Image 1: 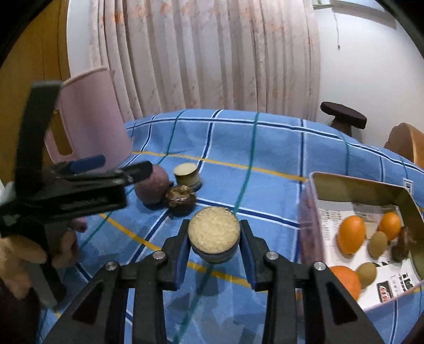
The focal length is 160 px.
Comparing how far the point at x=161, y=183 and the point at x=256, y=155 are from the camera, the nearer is the point at x=161, y=183.
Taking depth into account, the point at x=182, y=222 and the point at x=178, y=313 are 0.083 metres apart.
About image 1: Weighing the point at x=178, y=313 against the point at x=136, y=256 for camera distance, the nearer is the point at x=178, y=313.
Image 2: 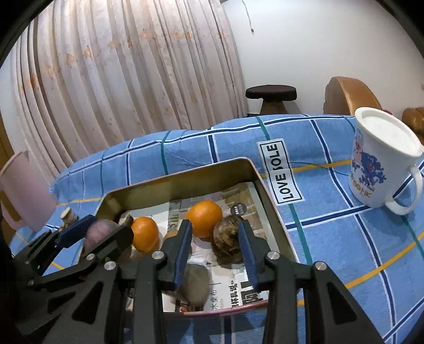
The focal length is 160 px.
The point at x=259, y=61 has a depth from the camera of 1.710 metres.
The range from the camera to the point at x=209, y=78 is 1.554 metres.
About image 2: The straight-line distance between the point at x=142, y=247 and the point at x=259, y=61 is 2.430 metres.
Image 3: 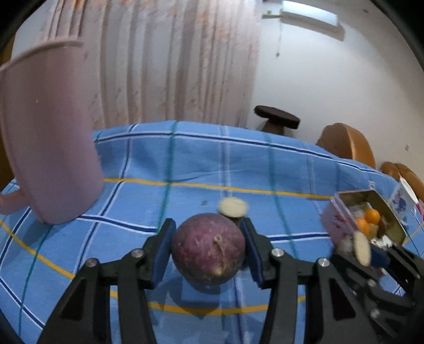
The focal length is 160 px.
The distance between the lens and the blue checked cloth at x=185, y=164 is 0.233 metres.
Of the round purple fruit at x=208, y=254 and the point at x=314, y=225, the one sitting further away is the point at x=314, y=225.
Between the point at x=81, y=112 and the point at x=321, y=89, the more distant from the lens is the point at x=321, y=89.
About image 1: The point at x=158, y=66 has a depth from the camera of 0.730 metres.
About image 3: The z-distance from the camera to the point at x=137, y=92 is 0.785 metres.
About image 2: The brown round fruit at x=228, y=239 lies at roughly 0.128 metres from the camera.
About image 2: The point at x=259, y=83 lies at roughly 1.943 metres from the camera.
